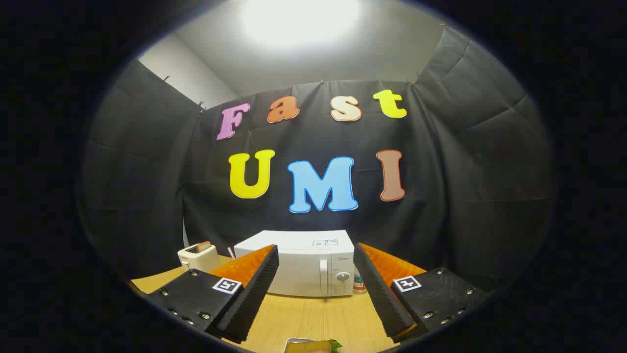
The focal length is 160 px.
distance from camera to the upright bar handle at <323, 277>? [centimeters] Return JSON.
Answer: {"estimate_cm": 41.9}
distance from camera to the microwave at <301, 266>? [centimeters] Return JSON.
Answer: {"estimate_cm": 42.8}
distance from camera to the spot at <380, 140>? [centimeters] Return JSON.
Answer: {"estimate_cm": 81.6}
